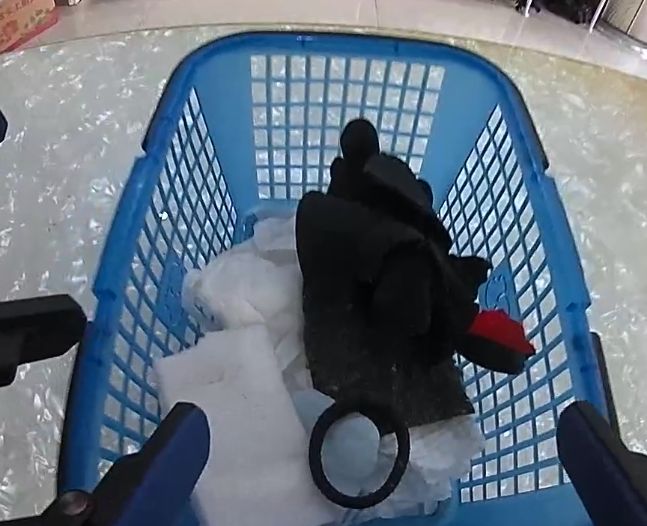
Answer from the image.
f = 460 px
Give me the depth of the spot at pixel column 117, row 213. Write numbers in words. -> one hundred fifty-one millimetres
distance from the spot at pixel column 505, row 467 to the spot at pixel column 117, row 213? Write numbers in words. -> one hundred ninety millimetres
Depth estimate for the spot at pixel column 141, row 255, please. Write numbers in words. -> one hundred fifty-seven millimetres
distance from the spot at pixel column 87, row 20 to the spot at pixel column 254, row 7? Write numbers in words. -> five hundred ninety-two millimetres
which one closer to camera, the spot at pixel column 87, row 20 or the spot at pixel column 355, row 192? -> the spot at pixel column 355, row 192
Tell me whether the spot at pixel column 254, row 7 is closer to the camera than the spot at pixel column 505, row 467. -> nope
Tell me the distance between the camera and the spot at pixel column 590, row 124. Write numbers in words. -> three hundred eighty-three millimetres
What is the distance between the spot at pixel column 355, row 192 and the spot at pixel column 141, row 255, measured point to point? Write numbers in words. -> one hundred two millimetres
